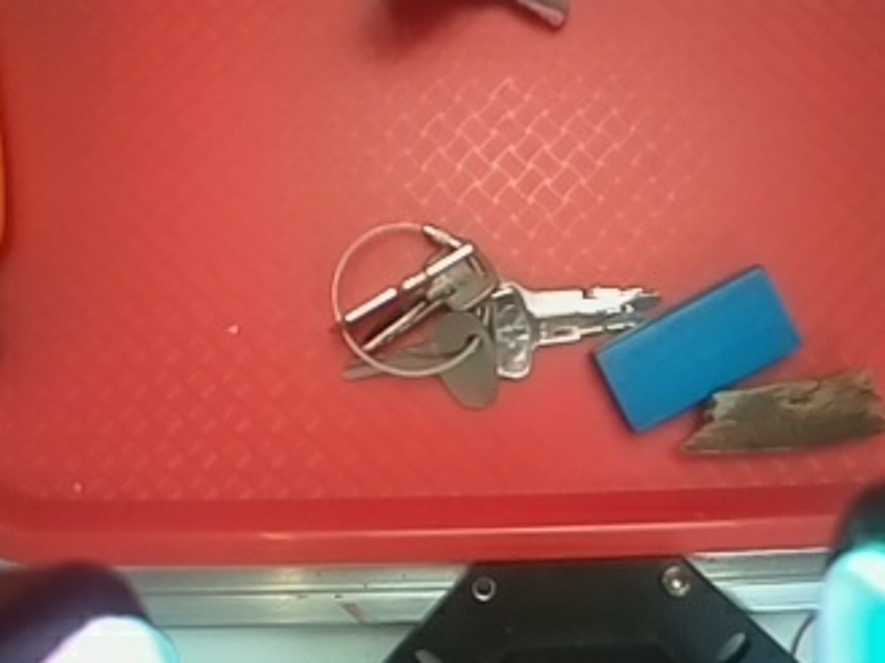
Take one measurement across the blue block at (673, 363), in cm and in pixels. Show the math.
True span ≈ 6.2 cm
Endpoints: (613, 395), (783, 305)
Apparent span = √((783 − 613)² + (395 − 305)²) = 192 px
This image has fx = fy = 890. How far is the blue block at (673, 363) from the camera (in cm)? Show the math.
Distance = focal length × true span / apparent span = 890 × 6.2 / 192 = 28.7 cm
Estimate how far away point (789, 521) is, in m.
0.283
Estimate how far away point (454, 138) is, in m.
0.305
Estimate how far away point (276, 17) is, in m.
0.307
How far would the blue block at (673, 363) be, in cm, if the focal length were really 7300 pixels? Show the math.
Distance = focal length × true span / apparent span = 7300 × 6.2 / 192 = 235.7 cm
